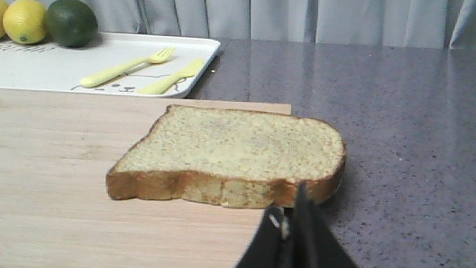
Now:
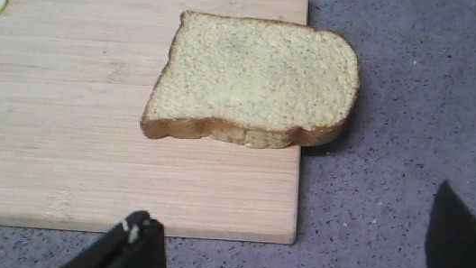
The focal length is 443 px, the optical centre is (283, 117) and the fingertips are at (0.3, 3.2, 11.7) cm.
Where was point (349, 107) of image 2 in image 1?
[335, 168]
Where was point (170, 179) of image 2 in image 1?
[130, 233]
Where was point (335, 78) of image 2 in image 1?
[320, 148]
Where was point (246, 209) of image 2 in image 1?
[218, 261]
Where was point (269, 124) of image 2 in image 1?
[249, 176]
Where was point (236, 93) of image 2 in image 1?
[216, 155]
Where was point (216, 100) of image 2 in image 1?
[194, 159]
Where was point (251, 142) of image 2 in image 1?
[228, 199]
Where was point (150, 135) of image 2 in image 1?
[114, 194]
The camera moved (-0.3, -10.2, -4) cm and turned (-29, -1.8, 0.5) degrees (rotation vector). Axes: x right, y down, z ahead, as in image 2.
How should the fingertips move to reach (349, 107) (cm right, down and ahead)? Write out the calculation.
In image 1: (335, 168)
Lens distortion: small
Without the rotation = (335, 168) rotated by (29, 1.8, -0.5) degrees = (353, -67)
Disparity in y = -67 - 107 = -174 px
Pixels from centre = -67 - 117 = -184 px
Depth = (focal length × move down - pixels from centre × move ahead) / disparity = (443 × (-10.2) - (-184) × (-4)) / (-174) = (-4518.6 - 736) / (-174) = -5254.6 / (-174) = 30.2 cm
Right of the camera = (x - centre x) × depth / focal length = (349 - 283) × 30.2 / 443 = 4.5 cm
Down from the camera = (y - centre y) × depth / focal length = (107 - 117) × 30.2 / 443 = -0.7 cm
Offset = (right, down, depth) - fingertips = (4.5, -0.7, 30.2) - (0.3, 3.2, 11.7) = (4.2, -3.9, 18.5) cm
Would closing now pinch that exact spot? no
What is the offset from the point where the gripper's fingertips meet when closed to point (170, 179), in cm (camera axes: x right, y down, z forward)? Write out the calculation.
In image 1: (130, 233)
Lens distortion: small
Without the rotation = (130, 233) rotated by (29, 1.8, -0.5) degrees = (146, 5)
Disparity in y = 5 - 179 = -174 px
Pixels from centre = 5 - 117 = -112 px
Depth = (focal length × move down - pixels from centre × move ahead) / disparity = (443 × (-10.2) - (-112) × (-4)) / (-174) = (-4518.6 - 448) / (-174) = -4966.6 / (-174) = 28.5 cm
Right of the camera = (x - centre x) × depth / focal length = (170 - 283) × 28.5 / 443 = -7.3 cm
Down from the camera = (y - centre y) × depth / focal length = (179 - 117) × 28.5 / 443 = 4.0 cm
Offset = (right, down, depth) - fingertips = (-7.3, 4.0, 28.5) - (0.3, 3.2, 11.7) = (-7.6, 0.8, 16.8) cm
Would closing now pinch that exact spot? no
